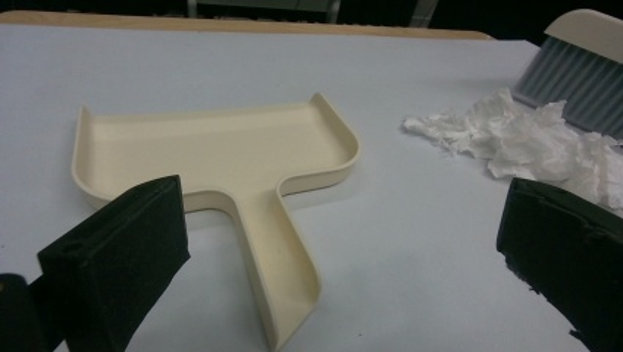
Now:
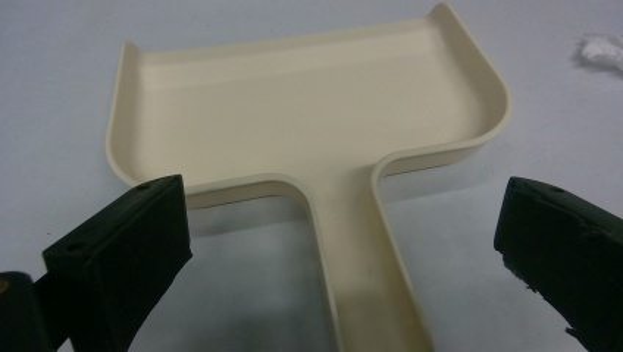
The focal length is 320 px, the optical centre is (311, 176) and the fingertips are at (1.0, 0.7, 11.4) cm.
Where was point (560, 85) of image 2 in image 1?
[393, 142]
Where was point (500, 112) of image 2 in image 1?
[354, 150]
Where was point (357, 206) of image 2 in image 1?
[268, 211]
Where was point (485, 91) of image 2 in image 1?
[346, 140]
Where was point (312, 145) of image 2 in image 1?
[233, 175]
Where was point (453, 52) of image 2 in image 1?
[326, 121]
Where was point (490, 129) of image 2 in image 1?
[349, 160]
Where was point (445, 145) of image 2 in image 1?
[322, 169]
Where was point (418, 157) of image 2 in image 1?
[305, 177]
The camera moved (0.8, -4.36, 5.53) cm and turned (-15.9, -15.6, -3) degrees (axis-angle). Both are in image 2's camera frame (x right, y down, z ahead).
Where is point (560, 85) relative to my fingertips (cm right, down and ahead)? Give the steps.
Same point in image 1: (393, 142)
Lens distortion: small
Without the rotation = (393, 142) rotated by (15.9, 15.6, 3) degrees = (512, 44)
Shift in x = 512 - 560 = -48 px
Pixels from centre = 512 - 311 = 201 px
Depth = (focal length × move right - pixels from centre × move ahead) / shift = (320 × 0.8 - 201 × 5.53) / (-48) = (256 - 1111.53) / (-48) = -855.53 / (-48) = 17.8 cm
Right of the camera ≈ 14.0 cm
Down from the camera ≈ -5.1 cm
From the fingertips = (right, down, depth) - fingertips = (14.0, -5.1, 17.8) - (1.0, 0.7, 11.4) = (13.0, -5.8, 6.4) cm
Would closing now pinch that exact spot? no
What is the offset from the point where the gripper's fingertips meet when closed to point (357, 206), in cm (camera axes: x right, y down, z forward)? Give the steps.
Same point in image 1: (268, 211)
Lens distortion: small
Without the rotation = (268, 211) rotated by (15.9, 15.6, 3) degrees = (357, 121)
Shift in y = 121 - 206 = -85 px
Pixels from centre = 121 - 176 = -55 px
Depth = (focal length × move down - pixels from centre × move ahead) / shift = (320 × (-4.36) - (-55) × 5.53) / (-85) = (-1395.2 - (-304.15)) / (-85) = -1091.05 / (-85) = 12.8 cm
Right of the camera = (x - centre x) × depth / focal length = (357 - 311) × 12.8 / 320 = 1.8 cm
Down from the camera = (y - centre y) × depth / focal length = (206 - 176) × 12.8 / 320 = 1.2 cm
From the fingertips = (right, down, depth) - fingertips = (1.8, 1.2, 12.8) - (1.0, 0.7, 11.4) = (0.8, 0.5, 1.4) cm
Would closing now pinch that exact spot? maybe
